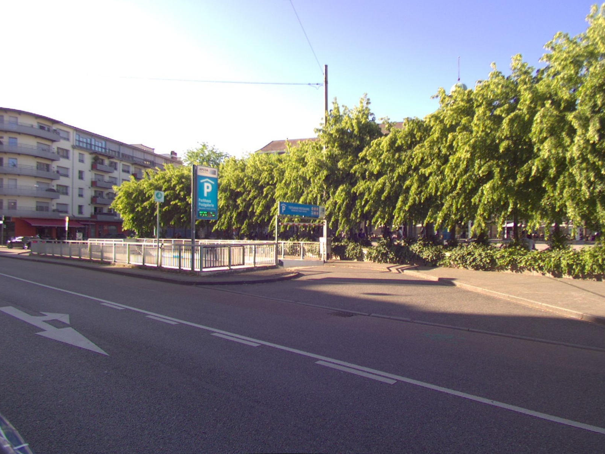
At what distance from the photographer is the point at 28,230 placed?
2059 inches

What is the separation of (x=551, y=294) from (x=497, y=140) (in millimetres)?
5944

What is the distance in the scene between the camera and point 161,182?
3368 centimetres

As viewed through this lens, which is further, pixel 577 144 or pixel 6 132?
pixel 6 132

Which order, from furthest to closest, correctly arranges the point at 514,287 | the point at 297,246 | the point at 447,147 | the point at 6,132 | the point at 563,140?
the point at 6,132
the point at 297,246
the point at 447,147
the point at 563,140
the point at 514,287

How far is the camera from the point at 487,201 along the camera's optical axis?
41.9 ft

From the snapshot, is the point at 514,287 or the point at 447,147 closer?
the point at 514,287

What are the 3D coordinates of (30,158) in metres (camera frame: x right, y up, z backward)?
(-38.73, 9.49, -52.45)

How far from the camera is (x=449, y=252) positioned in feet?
52.5

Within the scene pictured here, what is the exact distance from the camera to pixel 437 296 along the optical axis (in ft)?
32.3

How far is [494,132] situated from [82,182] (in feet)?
212

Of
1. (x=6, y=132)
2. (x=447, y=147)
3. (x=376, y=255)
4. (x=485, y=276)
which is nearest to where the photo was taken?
(x=485, y=276)

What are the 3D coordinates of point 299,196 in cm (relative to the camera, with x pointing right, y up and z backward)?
(-19, 185, -2324)

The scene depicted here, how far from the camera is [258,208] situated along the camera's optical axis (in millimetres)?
27096

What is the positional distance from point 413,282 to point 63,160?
62.2 metres

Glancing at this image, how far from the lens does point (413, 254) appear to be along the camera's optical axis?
17.0 metres

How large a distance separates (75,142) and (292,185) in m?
52.5

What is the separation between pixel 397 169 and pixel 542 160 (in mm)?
6270

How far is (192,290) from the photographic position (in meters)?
10.8

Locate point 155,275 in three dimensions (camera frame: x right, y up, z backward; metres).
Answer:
(-5.44, -1.77, -13.79)

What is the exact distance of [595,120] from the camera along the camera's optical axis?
10274mm

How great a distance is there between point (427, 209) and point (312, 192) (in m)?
7.37

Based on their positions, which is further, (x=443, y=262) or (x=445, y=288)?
(x=443, y=262)
